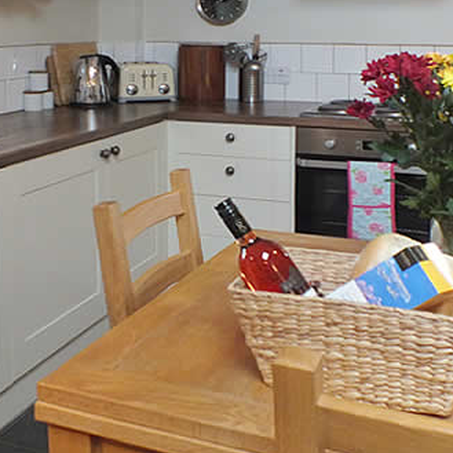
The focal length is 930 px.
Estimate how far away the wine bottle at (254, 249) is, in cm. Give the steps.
Endpoints: (223, 198), (296, 295)
Real size ~ 17.5 cm
Apparent size = sqrt((296 - 223)**2 + (295 - 198)**2) = 121 px
Depth = focal length * real size / apparent size = 930 * 17.5 / 121 = 134.5 cm
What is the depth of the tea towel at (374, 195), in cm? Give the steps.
Endpoints: (369, 161), (369, 240)
Real size ~ 30.6 cm
Apparent size = 240 - 161 = 79 px
Depth = focal length * real size / apparent size = 930 * 30.6 / 79 = 360.2 cm
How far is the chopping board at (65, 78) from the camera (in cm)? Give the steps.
Endpoints: (88, 41), (57, 105)
Real size ~ 31.2 cm
Apparent size = sqrt((88 - 57)**2 + (105 - 41)**2) = 71 px
Depth = focal length * real size / apparent size = 930 * 31.2 / 71 = 408.7 cm
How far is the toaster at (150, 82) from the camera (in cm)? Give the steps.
Endpoints: (119, 81), (175, 81)
Real size ~ 26.0 cm
Apparent size = 175 - 119 = 56 px
Depth = focal length * real size / apparent size = 930 * 26.0 / 56 = 431.8 cm
